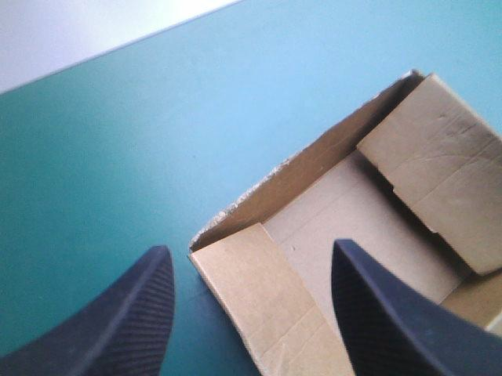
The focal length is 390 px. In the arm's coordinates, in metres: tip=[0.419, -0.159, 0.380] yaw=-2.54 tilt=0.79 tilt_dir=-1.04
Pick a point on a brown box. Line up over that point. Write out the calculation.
Brown box: at (431, 226)
Where the gripper would land: (233, 321)
Gap right in the picture ≈ 0.196 m
Gap up in the picture ≈ 0.080 m
Picture right, in the arm's axes = (cos(yaw), sin(yaw)) = (cos(-2.54), sin(-2.54)) = (-0.824, -0.566)
Picture up, in the arm's axes = (-sin(yaw), cos(yaw)) = (0.566, -0.824)
Move = gap right · picture right + gap up · picture up = 0.196 · (-0.824, -0.566) + 0.080 · (0.566, -0.824) = (-0.116, -0.177) m
Goal = tip + move = (0.419, -0.159) + (-0.116, -0.177) = (0.303, -0.336) m
Length of the move = √((-0.116)² + (-0.177)²) = 0.212 m
Lined up already (within 0.02 m)? 0.212 ≥ 0.02, so no
